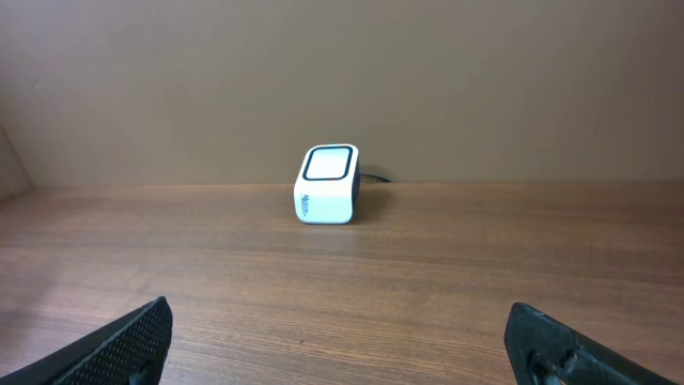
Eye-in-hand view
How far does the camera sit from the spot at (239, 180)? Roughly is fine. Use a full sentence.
The distance from the camera to the spot at (239, 180) is 0.73 m.
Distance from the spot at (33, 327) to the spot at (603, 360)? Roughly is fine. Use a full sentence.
The straight-line distance between the spot at (603, 360) and the spot at (33, 327) is 0.53 m.
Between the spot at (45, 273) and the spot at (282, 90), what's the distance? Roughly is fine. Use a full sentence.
The segment joining the spot at (45, 273) and the spot at (282, 90) has a length of 0.46 m.
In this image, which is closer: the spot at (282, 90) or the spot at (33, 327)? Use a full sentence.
Between the spot at (33, 327) and the spot at (282, 90), the nearer to the camera turns out to be the spot at (33, 327).
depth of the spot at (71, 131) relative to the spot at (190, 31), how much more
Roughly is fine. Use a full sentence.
The difference in camera distance, the spot at (71, 131) minus the spot at (190, 31), is 0.18 m.
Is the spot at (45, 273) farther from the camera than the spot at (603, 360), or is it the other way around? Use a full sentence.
Depth comparison of the spot at (45, 273) and the spot at (603, 360): the farther is the spot at (45, 273).
